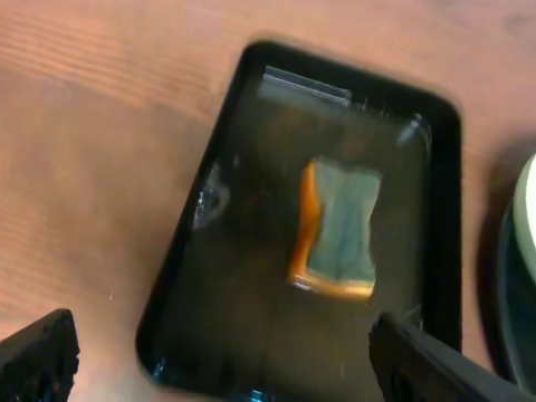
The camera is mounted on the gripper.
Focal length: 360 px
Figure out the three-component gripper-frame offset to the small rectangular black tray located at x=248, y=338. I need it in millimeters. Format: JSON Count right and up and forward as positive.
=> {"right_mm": 16, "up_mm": -112, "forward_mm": 103}
